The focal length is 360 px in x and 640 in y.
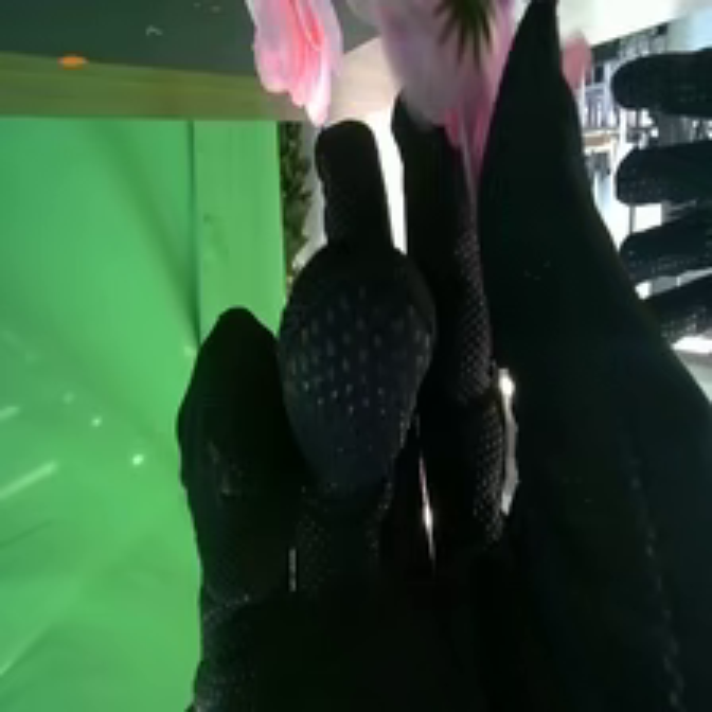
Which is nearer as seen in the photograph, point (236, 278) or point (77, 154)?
point (77, 154)

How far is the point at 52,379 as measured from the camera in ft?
2.67

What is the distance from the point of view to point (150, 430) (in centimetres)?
99.4

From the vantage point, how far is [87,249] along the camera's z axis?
0.86 meters

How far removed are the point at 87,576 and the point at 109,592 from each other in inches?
2.39

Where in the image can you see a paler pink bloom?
[437,49]

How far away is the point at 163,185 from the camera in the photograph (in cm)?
100.8

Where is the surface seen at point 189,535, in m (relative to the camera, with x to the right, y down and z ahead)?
(-0.520, 0.313, 1.090)

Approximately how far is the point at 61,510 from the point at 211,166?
2.129ft

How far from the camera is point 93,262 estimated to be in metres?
0.87

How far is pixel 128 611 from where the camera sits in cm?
95.7

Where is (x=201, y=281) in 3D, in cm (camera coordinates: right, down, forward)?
(-48.3, -12.4, 109.6)

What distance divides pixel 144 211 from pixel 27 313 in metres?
0.29

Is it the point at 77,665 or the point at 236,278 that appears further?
the point at 236,278

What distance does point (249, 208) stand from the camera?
48.36 inches

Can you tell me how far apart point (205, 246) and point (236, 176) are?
0.18 meters

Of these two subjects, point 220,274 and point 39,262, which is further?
point 220,274

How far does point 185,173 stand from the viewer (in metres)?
1.06
